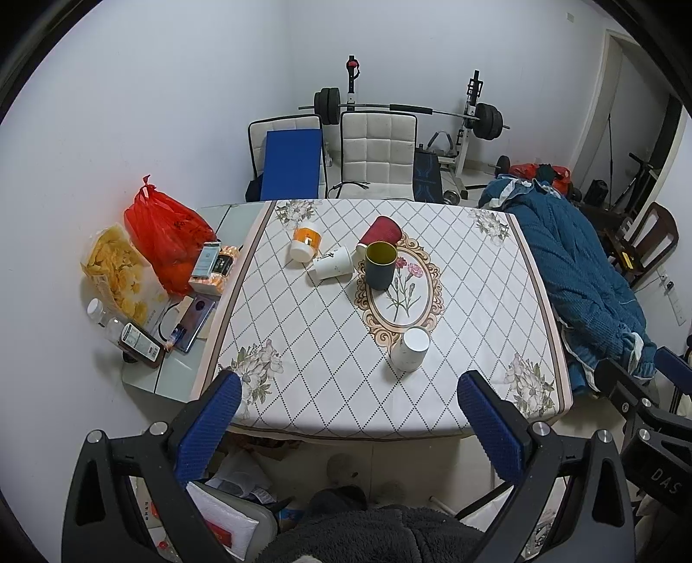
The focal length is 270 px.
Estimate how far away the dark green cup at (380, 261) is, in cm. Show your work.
Physical span: about 11.4 cm
Opposite edges: (379, 289), (382, 241)
Apparent span = sqrt((382 - 379)^2 + (289 - 241)^2) = 48 px
Depth = focal length * physical span / apparent span = 270 * 11.4 / 48 = 64.1 cm
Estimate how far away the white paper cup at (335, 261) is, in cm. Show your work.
Physical span: about 9.3 cm
Opposite edges: (313, 268), (350, 258)
Apparent span = sqrt((350 - 313)^2 + (268 - 258)^2) = 38 px
Depth = focal length * physical span / apparent span = 270 * 9.3 / 38 = 66.1 cm
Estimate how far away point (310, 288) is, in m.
0.655
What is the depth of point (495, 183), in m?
1.649
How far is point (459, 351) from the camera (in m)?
0.550
